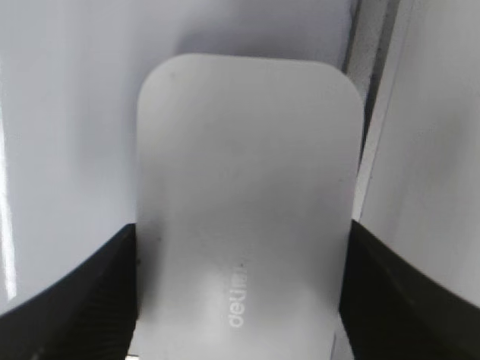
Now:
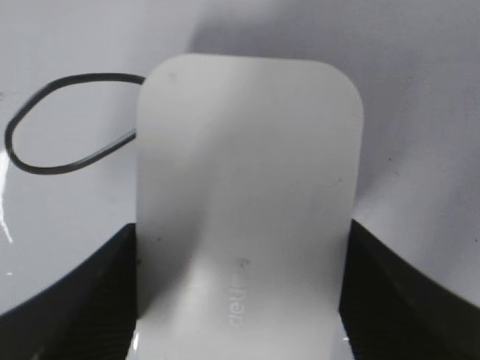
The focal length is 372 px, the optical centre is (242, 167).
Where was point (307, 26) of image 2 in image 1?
out of view
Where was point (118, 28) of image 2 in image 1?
out of view
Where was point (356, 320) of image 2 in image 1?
on the gripper
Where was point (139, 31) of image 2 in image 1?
out of view
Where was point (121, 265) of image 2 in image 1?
on the gripper
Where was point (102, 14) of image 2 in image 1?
out of view
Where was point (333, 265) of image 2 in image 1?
moved
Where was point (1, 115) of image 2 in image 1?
out of view
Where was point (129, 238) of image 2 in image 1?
on the gripper
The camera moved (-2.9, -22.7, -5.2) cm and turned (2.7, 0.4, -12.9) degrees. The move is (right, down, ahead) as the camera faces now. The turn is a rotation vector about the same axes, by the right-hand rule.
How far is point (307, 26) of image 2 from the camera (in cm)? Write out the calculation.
In image 1: out of view, so can't triangulate
Estimated depth ≈ 13.8 cm
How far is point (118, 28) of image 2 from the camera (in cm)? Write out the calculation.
In image 1: out of view, so can't triangulate
Estimated depth ≈ 14.3 cm
